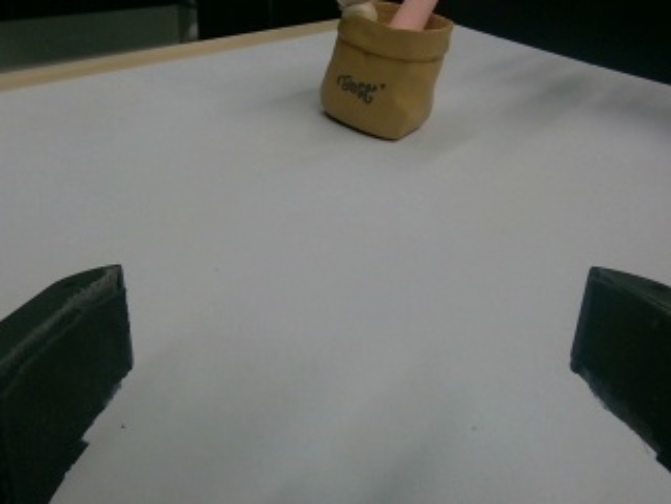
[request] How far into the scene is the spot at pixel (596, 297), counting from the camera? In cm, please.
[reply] 8
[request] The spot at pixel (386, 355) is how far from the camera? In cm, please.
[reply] 18
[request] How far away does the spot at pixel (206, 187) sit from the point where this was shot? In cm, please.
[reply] 26
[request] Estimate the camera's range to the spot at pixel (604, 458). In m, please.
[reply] 0.16
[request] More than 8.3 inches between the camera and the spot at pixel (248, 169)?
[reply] yes
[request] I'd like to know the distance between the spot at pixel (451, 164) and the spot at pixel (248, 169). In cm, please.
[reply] 14
